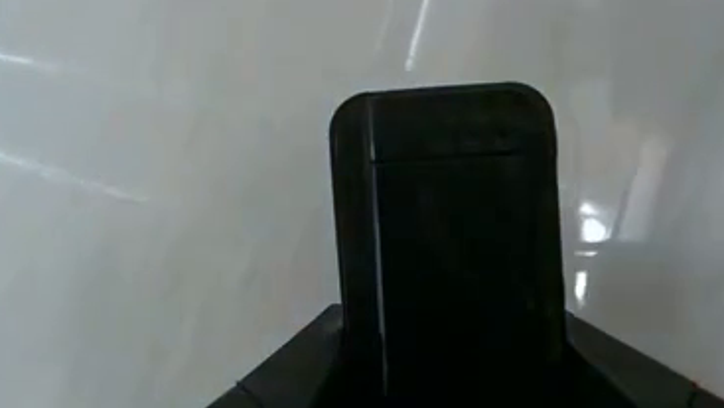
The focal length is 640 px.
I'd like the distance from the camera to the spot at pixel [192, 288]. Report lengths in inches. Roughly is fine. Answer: 8 in
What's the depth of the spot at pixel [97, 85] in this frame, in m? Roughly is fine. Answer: 0.21 m
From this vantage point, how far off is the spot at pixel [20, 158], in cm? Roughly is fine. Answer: 21 cm
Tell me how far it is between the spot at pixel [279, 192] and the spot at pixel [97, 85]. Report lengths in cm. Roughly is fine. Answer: 7 cm
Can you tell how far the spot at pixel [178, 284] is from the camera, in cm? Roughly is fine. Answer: 20 cm
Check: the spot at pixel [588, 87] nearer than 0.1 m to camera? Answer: no
